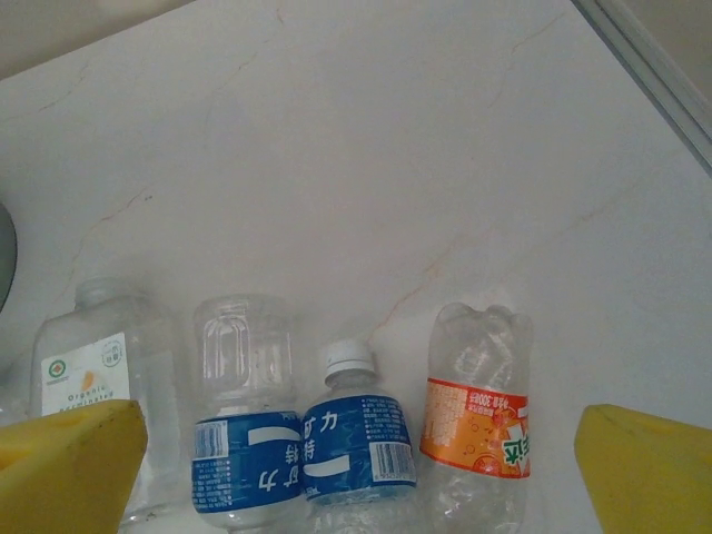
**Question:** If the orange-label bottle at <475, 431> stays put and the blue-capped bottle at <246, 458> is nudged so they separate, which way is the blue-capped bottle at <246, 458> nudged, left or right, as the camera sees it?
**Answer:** left

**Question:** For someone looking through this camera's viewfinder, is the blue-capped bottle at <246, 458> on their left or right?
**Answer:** left

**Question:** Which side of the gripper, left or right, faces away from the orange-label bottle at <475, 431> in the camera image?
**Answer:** left

